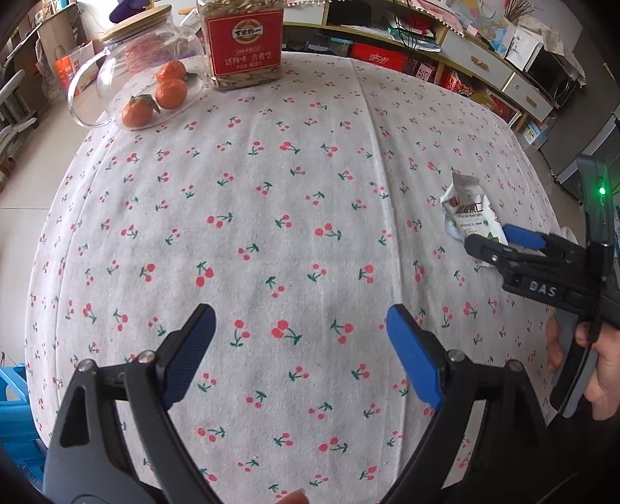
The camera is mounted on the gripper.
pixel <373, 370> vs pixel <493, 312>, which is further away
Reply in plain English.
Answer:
Seen from the camera, of pixel <373, 370> and pixel <493, 312> the further one is pixel <493, 312>.
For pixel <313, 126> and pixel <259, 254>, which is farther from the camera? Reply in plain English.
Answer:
Of the two, pixel <313, 126> and pixel <259, 254>, the farther is pixel <313, 126>.
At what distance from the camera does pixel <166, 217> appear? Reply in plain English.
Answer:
The range from the camera to pixel <166, 217> is 164 millimetres.
